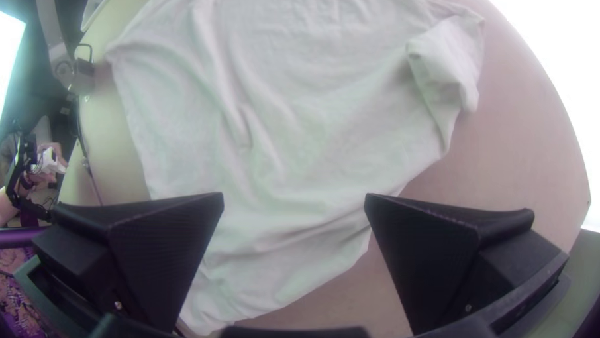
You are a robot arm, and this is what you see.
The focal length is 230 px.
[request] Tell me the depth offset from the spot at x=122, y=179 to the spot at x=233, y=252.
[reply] -4.3cm, approximately.
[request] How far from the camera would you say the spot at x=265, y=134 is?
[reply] It's roughly 25.1cm from the lens.
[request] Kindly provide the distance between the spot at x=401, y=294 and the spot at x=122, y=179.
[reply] approx 41.2cm
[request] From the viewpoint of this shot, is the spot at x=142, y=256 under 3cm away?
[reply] No
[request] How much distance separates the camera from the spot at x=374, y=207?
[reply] It's about 10.3cm away.
